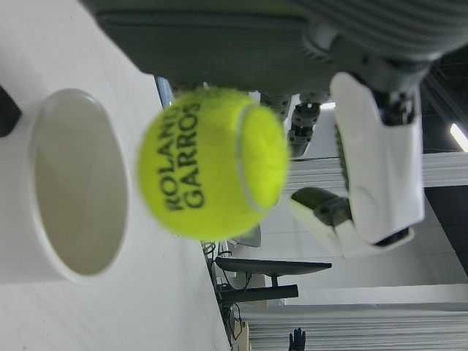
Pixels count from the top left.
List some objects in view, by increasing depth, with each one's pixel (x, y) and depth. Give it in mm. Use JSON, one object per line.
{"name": "white cup", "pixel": [63, 190], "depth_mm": 216}
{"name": "black computer monitor", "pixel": [273, 268], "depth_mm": 969}

